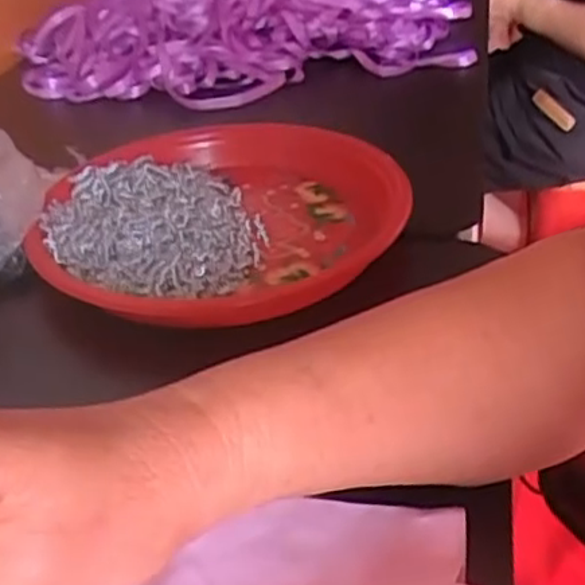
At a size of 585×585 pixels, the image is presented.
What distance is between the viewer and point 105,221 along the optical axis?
536mm

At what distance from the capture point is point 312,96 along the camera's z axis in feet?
2.63

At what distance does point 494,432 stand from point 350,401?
0.07 meters

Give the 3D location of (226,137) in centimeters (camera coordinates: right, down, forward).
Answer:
(-4.9, -11.6, 62.4)

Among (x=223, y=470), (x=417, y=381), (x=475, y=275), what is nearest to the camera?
(x=223, y=470)

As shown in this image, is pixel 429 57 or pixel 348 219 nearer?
pixel 348 219

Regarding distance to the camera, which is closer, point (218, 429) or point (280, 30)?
point (218, 429)

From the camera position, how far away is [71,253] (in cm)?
50.1

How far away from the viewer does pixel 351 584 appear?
29.8 cm

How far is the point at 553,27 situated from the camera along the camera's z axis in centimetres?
116.2

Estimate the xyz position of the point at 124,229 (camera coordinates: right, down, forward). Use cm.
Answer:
(-10.5, -3.9, 52.2)

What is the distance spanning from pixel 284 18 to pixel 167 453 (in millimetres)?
676

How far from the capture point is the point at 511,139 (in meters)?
1.25

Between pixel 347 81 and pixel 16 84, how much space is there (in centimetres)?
31.6

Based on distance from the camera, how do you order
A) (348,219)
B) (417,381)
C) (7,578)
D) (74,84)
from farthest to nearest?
1. (74,84)
2. (348,219)
3. (417,381)
4. (7,578)

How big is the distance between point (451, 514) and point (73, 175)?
37.2 cm

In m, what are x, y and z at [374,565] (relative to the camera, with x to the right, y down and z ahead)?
(0.031, 0.103, 0.306)

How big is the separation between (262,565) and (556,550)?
1.364 ft

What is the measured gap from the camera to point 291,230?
542 mm

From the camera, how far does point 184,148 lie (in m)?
0.63

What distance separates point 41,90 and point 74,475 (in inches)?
25.38

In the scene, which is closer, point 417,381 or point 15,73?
point 417,381

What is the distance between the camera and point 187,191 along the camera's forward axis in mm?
572
